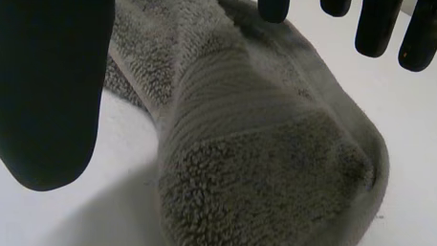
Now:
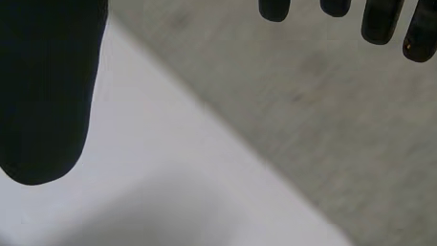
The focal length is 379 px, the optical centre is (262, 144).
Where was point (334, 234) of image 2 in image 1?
out of view
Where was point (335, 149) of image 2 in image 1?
out of view
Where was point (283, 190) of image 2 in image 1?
out of view
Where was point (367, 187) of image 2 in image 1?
out of view
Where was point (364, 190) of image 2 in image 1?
out of view
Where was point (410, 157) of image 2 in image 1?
out of view
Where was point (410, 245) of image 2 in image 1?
out of view
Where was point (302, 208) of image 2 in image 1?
out of view
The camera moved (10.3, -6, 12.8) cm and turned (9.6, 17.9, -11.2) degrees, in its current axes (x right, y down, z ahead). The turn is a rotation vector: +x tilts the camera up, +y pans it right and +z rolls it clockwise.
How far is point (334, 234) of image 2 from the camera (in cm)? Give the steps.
Same point in image 1: out of view, so can't triangulate
Depth by eye ≈ 56.9 cm
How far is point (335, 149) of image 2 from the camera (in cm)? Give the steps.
Same point in image 1: out of view, so can't triangulate
Depth by eye ≈ 55.9 cm
